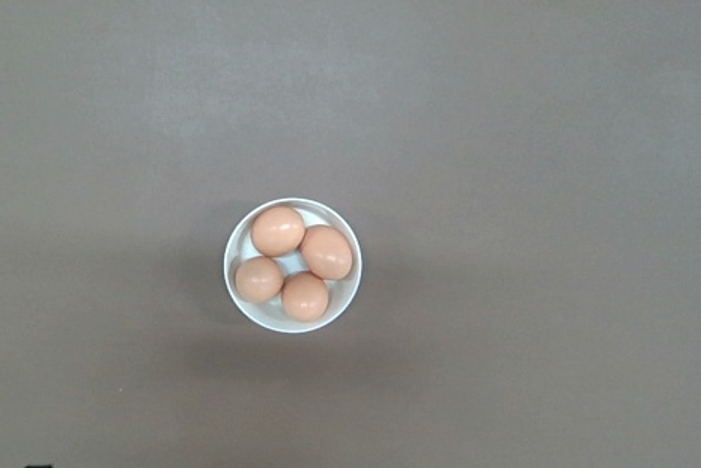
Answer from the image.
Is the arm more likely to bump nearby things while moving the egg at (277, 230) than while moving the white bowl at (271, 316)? No
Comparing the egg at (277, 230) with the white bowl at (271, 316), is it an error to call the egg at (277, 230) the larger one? Yes
